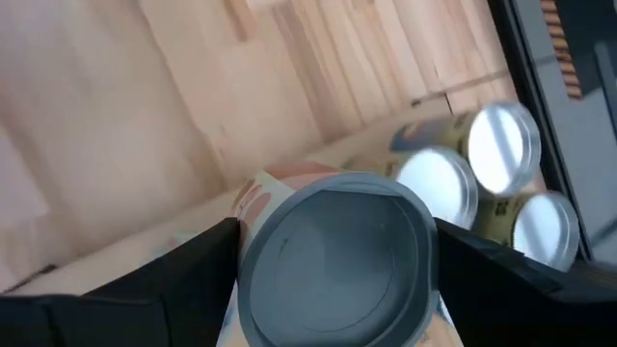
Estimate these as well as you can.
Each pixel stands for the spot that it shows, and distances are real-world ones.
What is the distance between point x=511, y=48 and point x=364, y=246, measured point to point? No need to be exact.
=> ~417 mm
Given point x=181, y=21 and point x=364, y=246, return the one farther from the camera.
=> Point x=181, y=21, it's more distant.
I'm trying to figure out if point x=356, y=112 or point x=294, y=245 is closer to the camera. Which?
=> Point x=294, y=245, it seems.
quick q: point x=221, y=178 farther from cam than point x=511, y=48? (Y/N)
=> N
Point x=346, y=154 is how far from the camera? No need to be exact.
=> Approximately 291 mm.
